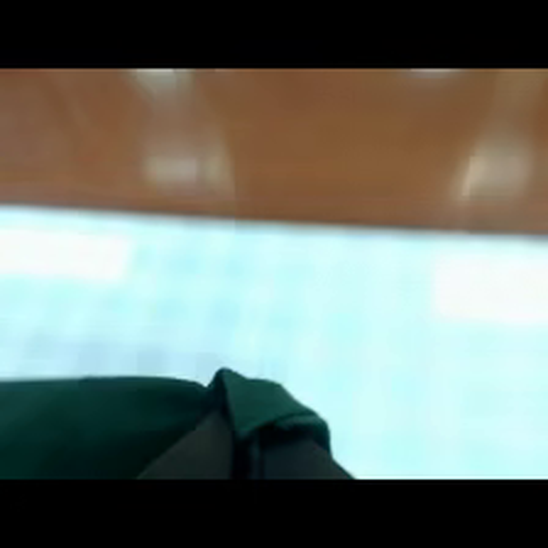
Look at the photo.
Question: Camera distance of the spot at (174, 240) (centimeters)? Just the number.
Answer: 75.2

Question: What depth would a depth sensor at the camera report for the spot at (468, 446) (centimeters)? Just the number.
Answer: 57.6

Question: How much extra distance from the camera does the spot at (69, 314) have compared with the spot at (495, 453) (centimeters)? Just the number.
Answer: 14.3

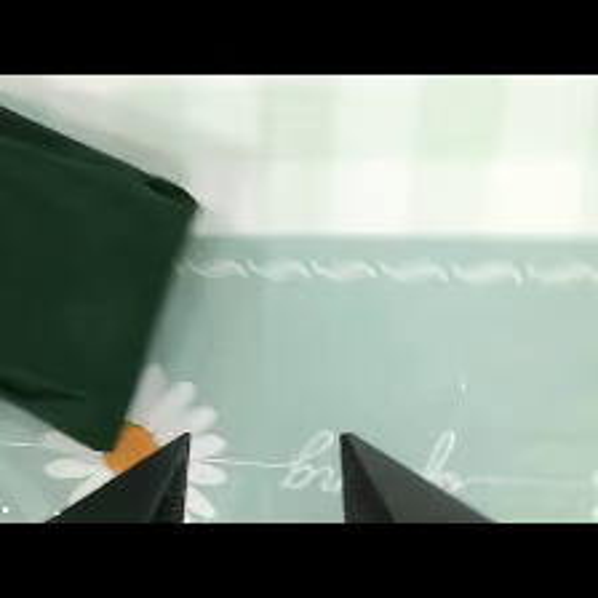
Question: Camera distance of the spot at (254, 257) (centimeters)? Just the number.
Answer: 34.4

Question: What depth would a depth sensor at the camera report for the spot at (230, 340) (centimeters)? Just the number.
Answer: 35.9

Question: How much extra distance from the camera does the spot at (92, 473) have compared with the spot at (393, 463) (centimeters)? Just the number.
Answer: 23.3

